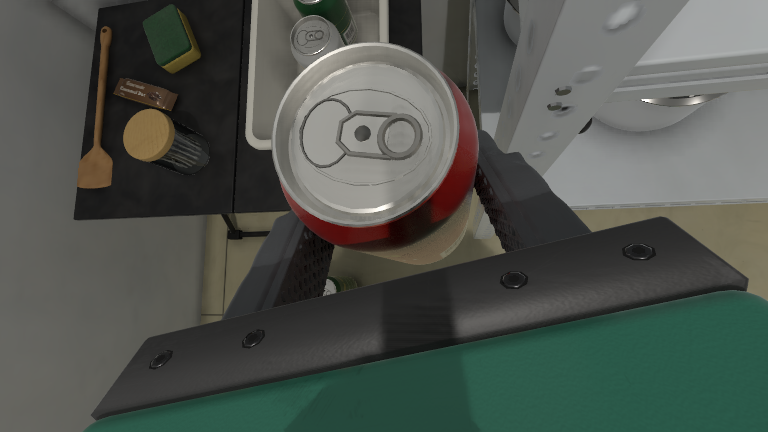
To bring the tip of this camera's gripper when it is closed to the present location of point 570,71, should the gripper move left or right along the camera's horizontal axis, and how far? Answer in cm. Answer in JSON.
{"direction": "right", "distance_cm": 7.8}

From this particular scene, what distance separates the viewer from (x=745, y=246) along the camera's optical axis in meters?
0.844

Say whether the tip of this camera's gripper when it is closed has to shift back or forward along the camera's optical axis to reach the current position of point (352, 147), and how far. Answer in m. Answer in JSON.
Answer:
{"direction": "back", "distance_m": 0.075}

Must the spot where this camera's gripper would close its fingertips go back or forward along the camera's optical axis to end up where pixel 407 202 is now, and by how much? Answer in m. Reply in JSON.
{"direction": "back", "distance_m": 0.077}

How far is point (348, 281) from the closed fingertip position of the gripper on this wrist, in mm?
773

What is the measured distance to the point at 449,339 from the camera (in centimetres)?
6.0

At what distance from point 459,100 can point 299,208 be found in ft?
0.188

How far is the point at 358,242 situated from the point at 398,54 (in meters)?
0.056

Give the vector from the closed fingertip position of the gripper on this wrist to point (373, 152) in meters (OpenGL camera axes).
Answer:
(-0.010, -0.001, 0.076)

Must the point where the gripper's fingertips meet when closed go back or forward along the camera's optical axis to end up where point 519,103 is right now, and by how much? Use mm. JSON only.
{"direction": "forward", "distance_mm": 39}

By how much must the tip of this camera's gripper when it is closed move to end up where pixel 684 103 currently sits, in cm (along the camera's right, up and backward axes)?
(33.1, 10.8, -24.6)

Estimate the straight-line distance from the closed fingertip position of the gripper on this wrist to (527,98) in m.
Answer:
0.082

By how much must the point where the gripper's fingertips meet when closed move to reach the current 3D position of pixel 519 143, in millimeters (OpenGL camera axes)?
(88, 32, -83)

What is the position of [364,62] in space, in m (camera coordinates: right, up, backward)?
(-0.006, 0.047, -0.117)

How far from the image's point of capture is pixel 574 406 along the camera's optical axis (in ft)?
0.147

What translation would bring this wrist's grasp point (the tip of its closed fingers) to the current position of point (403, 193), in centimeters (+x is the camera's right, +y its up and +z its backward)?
(-0.1, -1.3, 7.8)

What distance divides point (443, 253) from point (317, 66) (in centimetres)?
13.1

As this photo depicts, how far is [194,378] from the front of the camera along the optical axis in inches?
2.75

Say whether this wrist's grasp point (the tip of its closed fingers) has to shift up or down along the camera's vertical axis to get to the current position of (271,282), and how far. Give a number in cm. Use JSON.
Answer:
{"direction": "down", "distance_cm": 3.8}

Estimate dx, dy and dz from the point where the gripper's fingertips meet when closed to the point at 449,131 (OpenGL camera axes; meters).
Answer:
(0.012, 0.005, 0.076)
